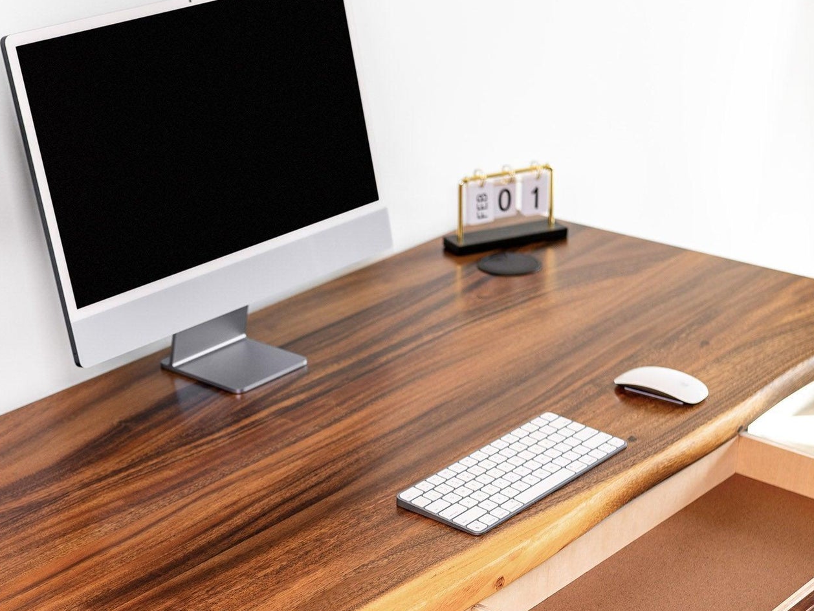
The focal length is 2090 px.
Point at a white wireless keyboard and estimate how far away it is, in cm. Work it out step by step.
Pixel: (509, 474)
Opposite edges: (407, 509), (616, 437)
Size in pixels = sqrt((616 - 407)^2 + (509 - 437)^2) = 221 px
Physical size: about 23.6 cm
Depth = focal length * physical size / size in pixels = 2090 * 23.6 / 221 = 223.2 cm
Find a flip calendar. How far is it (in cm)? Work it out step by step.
Pixel: (506, 208)
Opposite edges: (444, 239), (554, 192)
Size in pixels = sqrt((554 - 444)^2 + (239 - 192)^2) = 120 px
Physical size: about 16.4 cm
Depth = focal length * physical size / size in pixels = 2090 * 16.4 / 120 = 285.6 cm
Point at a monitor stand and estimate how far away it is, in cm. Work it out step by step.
Pixel: (228, 355)
Opposite edges: (171, 347), (307, 366)
Size in pixels = sqrt((307 - 171)^2 + (366 - 347)^2) = 137 px
Physical size: about 16.2 cm
Depth = focal length * physical size / size in pixels = 2090 * 16.2 / 137 = 247.1 cm
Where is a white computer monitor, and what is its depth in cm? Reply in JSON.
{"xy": [197, 165], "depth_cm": 233.6}
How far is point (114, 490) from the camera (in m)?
2.236
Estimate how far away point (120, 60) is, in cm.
224.3
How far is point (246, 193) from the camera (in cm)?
239.7
